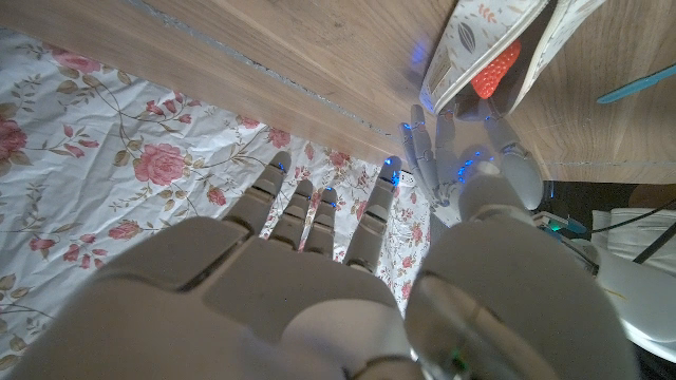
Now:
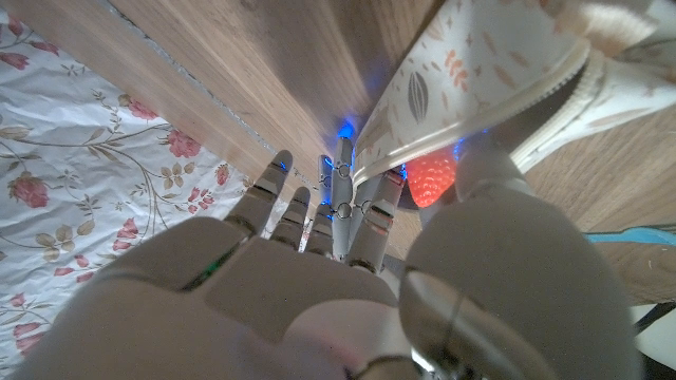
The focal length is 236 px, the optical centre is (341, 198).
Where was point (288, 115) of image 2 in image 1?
[365, 82]
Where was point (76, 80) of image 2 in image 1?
[213, 118]
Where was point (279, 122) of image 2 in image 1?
[357, 90]
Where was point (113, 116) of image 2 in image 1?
[237, 133]
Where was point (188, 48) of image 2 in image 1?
[295, 65]
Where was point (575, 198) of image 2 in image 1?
[616, 53]
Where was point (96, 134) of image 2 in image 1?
[232, 149]
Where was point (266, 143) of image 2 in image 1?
[345, 110]
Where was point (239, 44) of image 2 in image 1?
[331, 50]
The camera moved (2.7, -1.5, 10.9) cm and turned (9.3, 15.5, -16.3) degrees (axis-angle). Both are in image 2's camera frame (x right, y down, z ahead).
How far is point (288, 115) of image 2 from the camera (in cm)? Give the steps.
Same point in image 1: (365, 82)
Lens distortion: small, but non-square pixels can throw off triangulation
Depth ≈ 23.3 cm
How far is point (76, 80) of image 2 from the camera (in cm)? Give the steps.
Same point in image 1: (213, 118)
Lens distortion: small, but non-square pixels can throw off triangulation
Depth ≈ 35.7 cm
